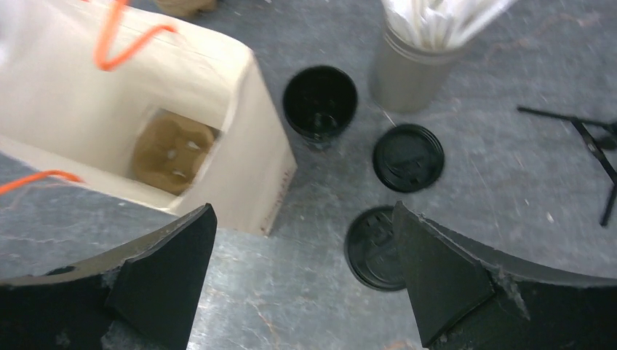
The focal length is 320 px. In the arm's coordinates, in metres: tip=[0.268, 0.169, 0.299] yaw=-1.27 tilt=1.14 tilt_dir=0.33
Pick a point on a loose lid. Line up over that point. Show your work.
Loose lid: pixel (407, 157)
Going straight down, the gripper lands at: (321, 241)
Error right in the image ≈ 0.119 m
Error up in the image ≈ 0.110 m
Image right, in the arm's axes = (cos(yaw), sin(yaw)) = (cos(-1.27), sin(-1.27)) = (0.296, -0.955)
Image up, in the arm's axes = (-sin(yaw), cos(yaw)) = (0.955, 0.296)
Move = error right × image right + error up × image up = 0.119 × (0.296, -0.955) + 0.110 × (0.955, 0.296) = (0.140, -0.081) m
New position = tip + move = (0.268, 0.169) + (0.140, -0.081) = (0.408, 0.088) m
Length of the move = √(0.140² + (-0.081)²) = 0.162 m
Lined up before moving (within 0.02 m)? 0.162 ≥ 0.02, so no
